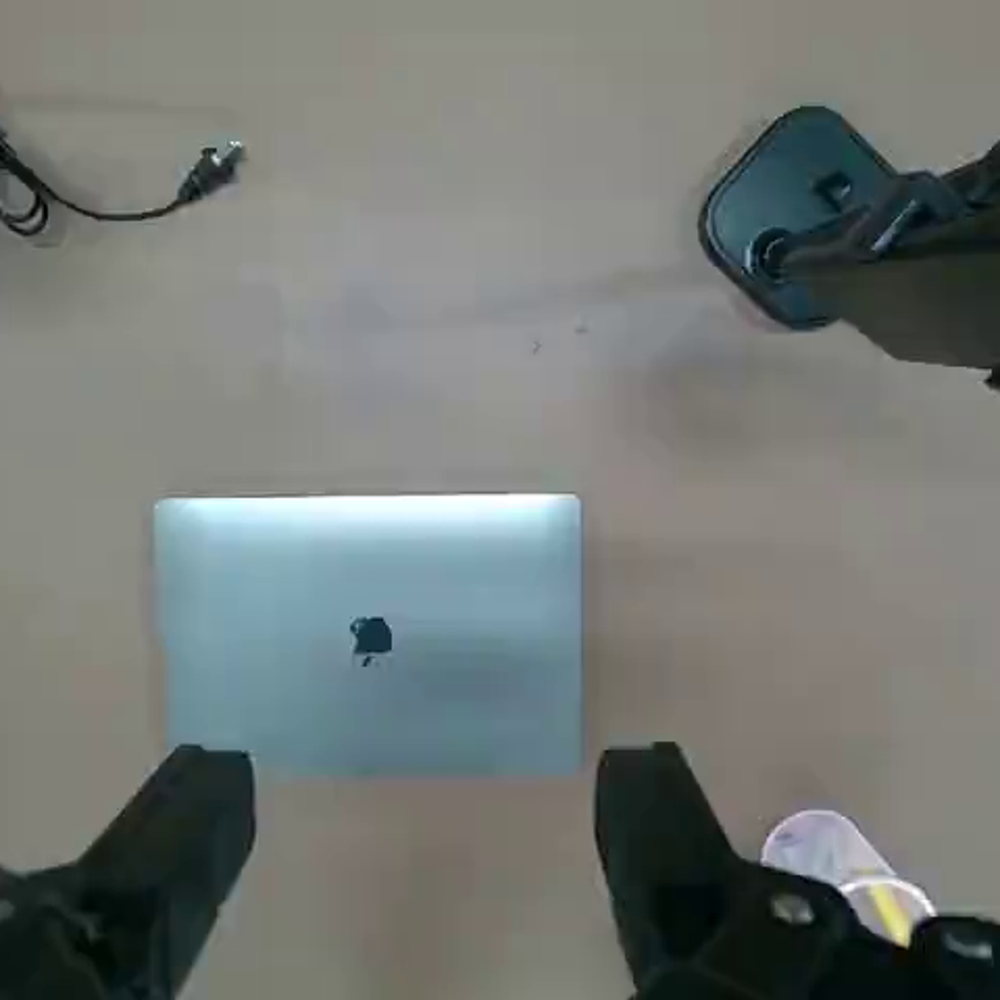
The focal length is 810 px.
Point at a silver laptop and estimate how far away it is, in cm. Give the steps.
Position in the image: (346, 634)
Edges: (161, 634), (580, 634)
Apparent size = 580 − 161 = 419 px
Real size ≈ 30.7 cm
Depth = focal length × real size / apparent size = 810 × 30.7 / 419 = 59.3 cm
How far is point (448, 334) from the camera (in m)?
0.570
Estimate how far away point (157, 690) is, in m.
0.599
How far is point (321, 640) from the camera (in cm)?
58.8
